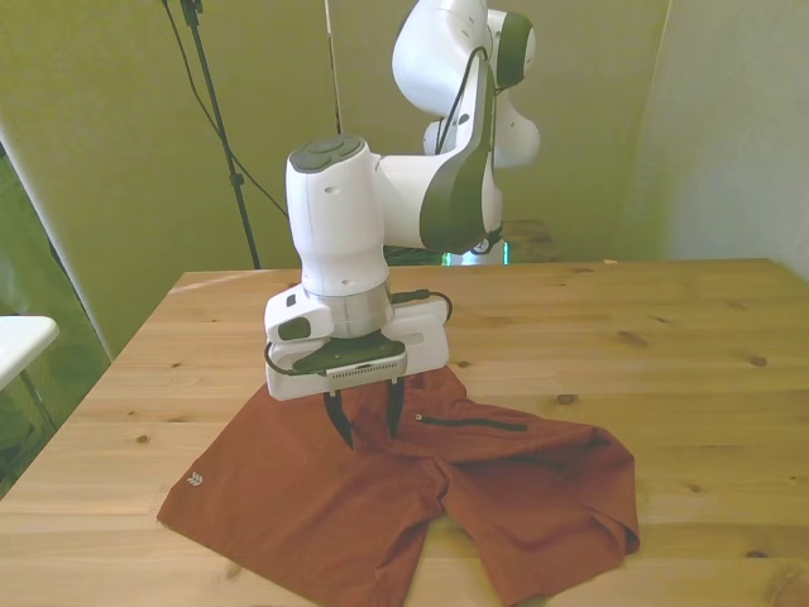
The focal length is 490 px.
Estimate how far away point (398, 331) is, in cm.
51.7
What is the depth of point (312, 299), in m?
0.470
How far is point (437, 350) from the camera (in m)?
0.538
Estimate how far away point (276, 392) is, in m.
0.518
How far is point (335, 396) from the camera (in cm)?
54.6
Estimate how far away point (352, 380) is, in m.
0.532
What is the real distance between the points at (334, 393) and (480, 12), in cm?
51.8
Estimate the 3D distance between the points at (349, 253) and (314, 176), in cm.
7.3
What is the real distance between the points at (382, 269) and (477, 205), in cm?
10.9
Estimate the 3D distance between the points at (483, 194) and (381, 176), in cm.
10.3
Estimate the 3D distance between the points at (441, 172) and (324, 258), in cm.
13.9
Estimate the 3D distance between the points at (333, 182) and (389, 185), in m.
0.087
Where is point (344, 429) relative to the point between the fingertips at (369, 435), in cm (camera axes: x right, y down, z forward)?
-2.7, -1.5, -2.7
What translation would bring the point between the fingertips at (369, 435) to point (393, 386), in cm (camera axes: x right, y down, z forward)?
3.0, -6.7, -4.1
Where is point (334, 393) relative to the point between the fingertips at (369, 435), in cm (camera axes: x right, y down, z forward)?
-3.5, -6.1, -5.4
